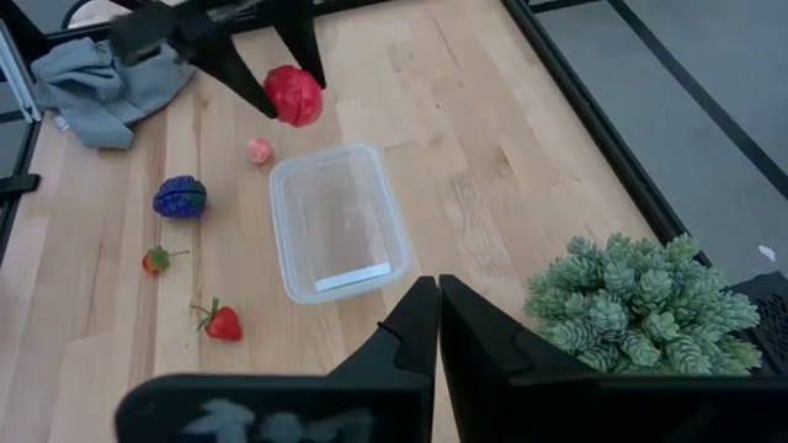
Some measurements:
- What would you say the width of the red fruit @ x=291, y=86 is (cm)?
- It's about 3.8 centimeters across.
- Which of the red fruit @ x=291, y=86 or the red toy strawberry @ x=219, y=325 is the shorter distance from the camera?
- Going with the red fruit.
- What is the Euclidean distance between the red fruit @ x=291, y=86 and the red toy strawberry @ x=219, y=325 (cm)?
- Straight line: 23.3 centimeters.
